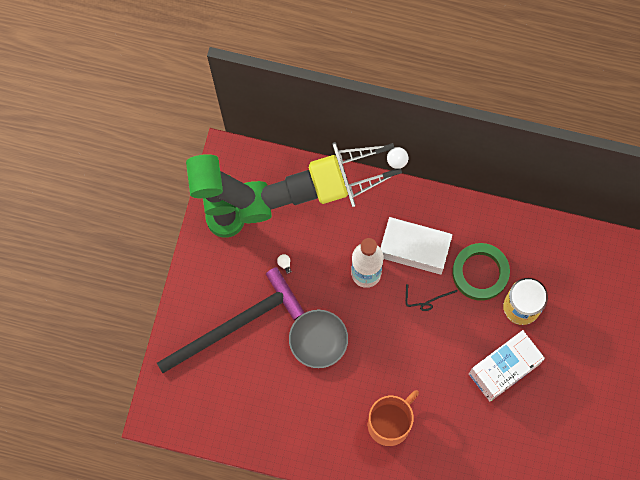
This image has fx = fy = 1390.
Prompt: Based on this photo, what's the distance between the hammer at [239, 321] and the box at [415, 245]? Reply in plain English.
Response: The hammer at [239, 321] and the box at [415, 245] are 0.38 meters apart.

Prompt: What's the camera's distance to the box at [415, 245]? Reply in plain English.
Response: Looking through the camera, the box at [415, 245] is about 2.75 meters away.

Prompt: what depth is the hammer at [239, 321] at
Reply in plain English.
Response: Seen from the camera, the hammer at [239, 321] lies at a depth of 2.74 meters.

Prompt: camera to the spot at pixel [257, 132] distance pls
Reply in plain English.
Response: In this image, the depth of the spot at pixel [257, 132] is roughly 3.10 meters.

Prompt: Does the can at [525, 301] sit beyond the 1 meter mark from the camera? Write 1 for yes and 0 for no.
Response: 1

